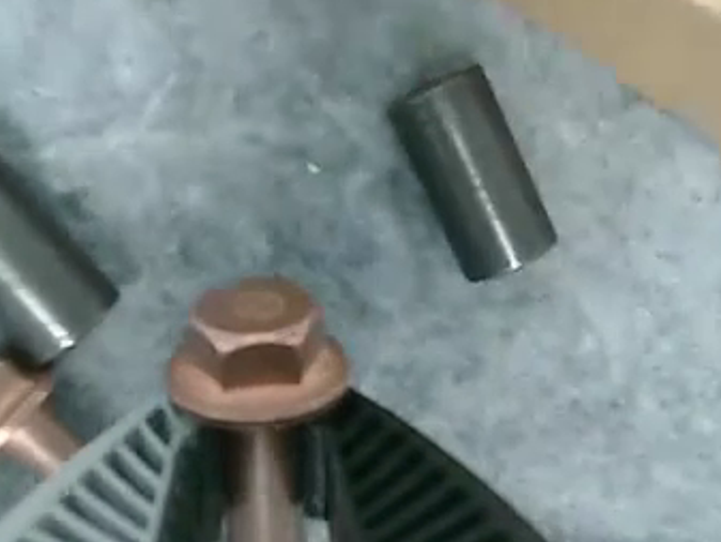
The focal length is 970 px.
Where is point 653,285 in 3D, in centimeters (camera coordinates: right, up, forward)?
(5.4, -0.3, 18.1)

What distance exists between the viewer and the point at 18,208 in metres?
0.140

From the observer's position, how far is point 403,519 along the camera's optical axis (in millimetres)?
102

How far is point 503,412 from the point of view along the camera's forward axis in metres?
0.175

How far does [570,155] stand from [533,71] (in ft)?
0.053

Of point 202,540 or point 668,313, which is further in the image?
point 668,313

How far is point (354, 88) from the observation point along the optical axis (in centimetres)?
16.3

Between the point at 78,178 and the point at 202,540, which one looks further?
the point at 78,178

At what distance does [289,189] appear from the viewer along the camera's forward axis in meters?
0.162

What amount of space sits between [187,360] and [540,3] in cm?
8.8

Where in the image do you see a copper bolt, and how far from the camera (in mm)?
(262, 358), 113 mm

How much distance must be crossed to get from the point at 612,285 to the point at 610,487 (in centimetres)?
3.7

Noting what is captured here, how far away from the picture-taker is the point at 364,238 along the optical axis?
6.52 inches

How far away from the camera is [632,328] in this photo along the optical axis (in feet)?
0.590

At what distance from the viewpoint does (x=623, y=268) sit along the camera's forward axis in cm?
17.9

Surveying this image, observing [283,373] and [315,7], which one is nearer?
[283,373]

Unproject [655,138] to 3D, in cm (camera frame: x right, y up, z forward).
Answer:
(5.4, 2.4, 18.0)
